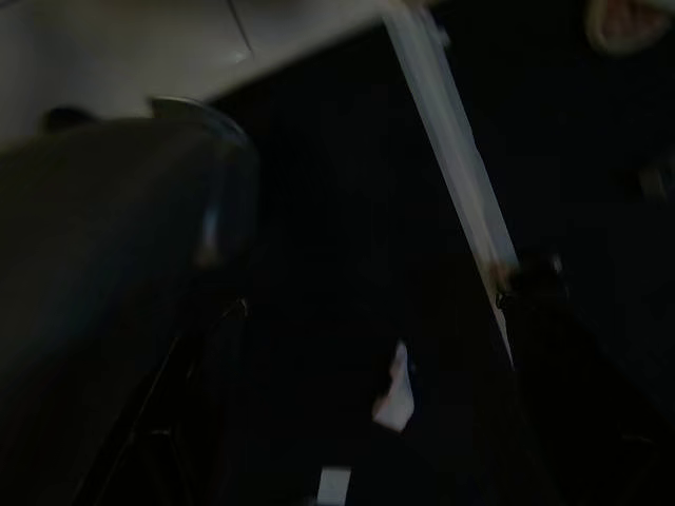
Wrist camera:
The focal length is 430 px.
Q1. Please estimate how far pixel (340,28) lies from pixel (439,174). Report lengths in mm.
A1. 195 mm.

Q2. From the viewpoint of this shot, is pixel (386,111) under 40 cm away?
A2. No.

